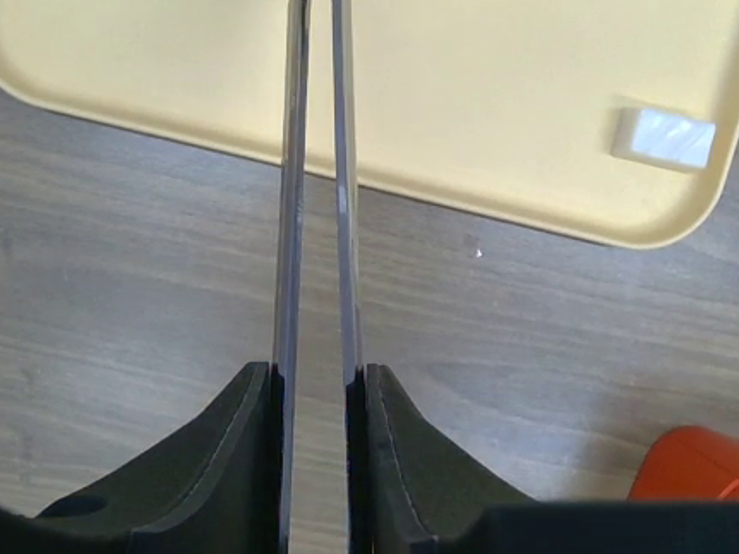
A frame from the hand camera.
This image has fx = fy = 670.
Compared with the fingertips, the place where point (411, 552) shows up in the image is lower.
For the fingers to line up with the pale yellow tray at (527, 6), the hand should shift 7.9cm to the right.
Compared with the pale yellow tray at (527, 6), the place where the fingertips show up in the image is lower.
